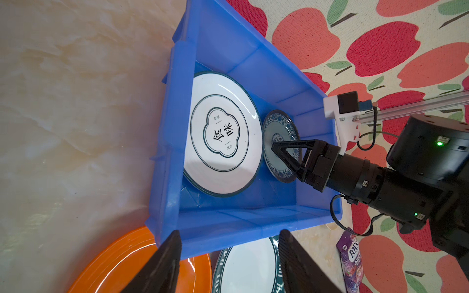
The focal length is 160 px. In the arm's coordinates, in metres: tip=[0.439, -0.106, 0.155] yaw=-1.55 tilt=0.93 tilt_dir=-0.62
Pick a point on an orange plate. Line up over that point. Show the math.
Orange plate: at (118, 264)
Where the gripper would land: (156, 209)
Offset right in the picture ≈ -0.035 m
Offset up in the picture ≈ -0.042 m
Picture right, in the arm's axes = (cos(yaw), sin(yaw)) = (cos(-1.55), sin(-1.55)) = (0.021, -1.000)
Picture up, in the arm's axes = (-sin(yaw), cos(yaw)) = (1.000, 0.021)
Move = offset right · picture right + offset up · picture up = -0.035 · (0.021, -1.000) + (-0.042) · (1.000, 0.021) = (-0.043, 0.034) m
Target = tip + move = (0.439, -0.106) + (-0.043, 0.034) = (0.396, -0.072) m
Distance to move = √((-0.043)² + 0.034²) = 0.055 m
Lined up before moving (within 0.02 m)? 0.055 ≥ 0.02, so no
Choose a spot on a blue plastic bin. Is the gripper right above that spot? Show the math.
Blue plastic bin: at (218, 44)
Where the gripper would land: (156, 209)
Offset right in the picture ≈ 0.046 m
Offset up in the picture ≈ 0.209 m
Picture right, in the arm's axes = (cos(yaw), sin(yaw)) = (cos(-1.55), sin(-1.55)) = (0.021, -1.000)
Picture up, in the arm's axes = (-sin(yaw), cos(yaw)) = (1.000, 0.021)
Move = offset right · picture right + offset up · picture up = 0.046 · (0.021, -1.000) + 0.209 · (1.000, 0.021) = (0.210, -0.042) m
Target = tip + move = (0.439, -0.106) + (0.210, -0.042) = (0.649, -0.148) m
Distance to move = √(0.210² + (-0.042)²) = 0.214 m
Lined up (within 0.02 m)? 0.214 ≥ 0.02, so no
